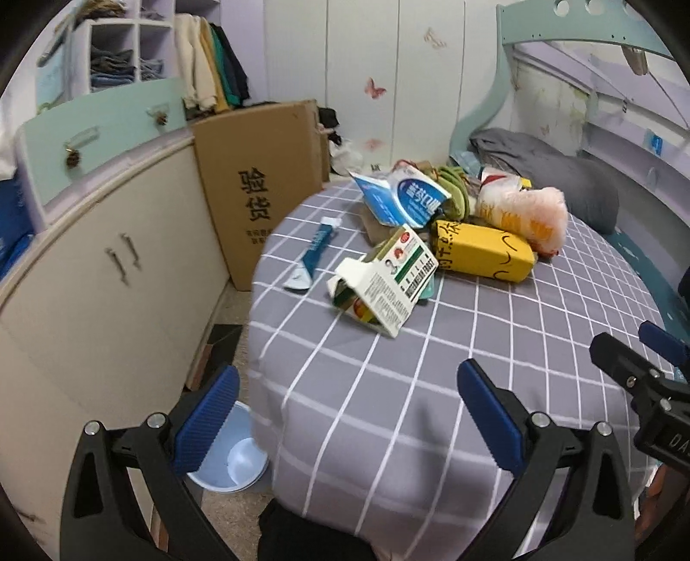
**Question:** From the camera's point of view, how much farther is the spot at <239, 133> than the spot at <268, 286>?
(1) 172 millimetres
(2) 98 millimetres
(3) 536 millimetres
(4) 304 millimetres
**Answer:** 3

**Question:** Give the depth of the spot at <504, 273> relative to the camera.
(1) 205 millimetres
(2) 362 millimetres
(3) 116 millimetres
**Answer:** 1

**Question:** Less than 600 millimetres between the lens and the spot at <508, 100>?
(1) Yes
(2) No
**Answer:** 2

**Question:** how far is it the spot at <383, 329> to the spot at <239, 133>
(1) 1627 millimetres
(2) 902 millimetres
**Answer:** 2

